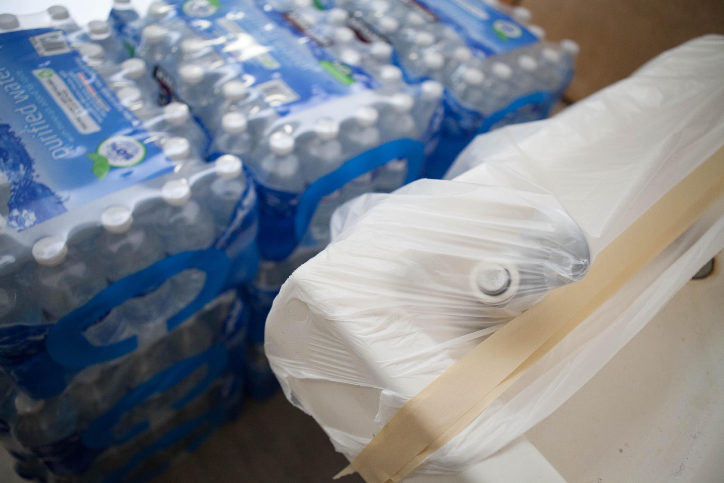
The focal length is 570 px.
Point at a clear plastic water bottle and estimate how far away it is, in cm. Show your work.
Location: (130, 259)
Edge pixels: (113, 207), (152, 327)
Span in pixels = √((152 − 113)² + (327 − 207)²) = 126 px
Actual span ≈ 12.8 cm
Distance from the camera = focal length × actual span ÷ span in pixels = 570 × 12.8 ÷ 126 = 57.9 cm
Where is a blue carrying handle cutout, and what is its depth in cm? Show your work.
Location: (124, 290)
Edge pixels: (48, 353), (225, 254)
Span in pixels = √((225 − 48)² + (353 − 254)²) = 203 px
Actual span ≈ 19.5 cm
Distance from the camera = focal length × actual span ÷ span in pixels = 570 × 19.5 ÷ 203 = 54.8 cm
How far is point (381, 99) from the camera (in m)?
0.725
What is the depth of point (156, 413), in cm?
72.3
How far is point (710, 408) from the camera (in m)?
0.470
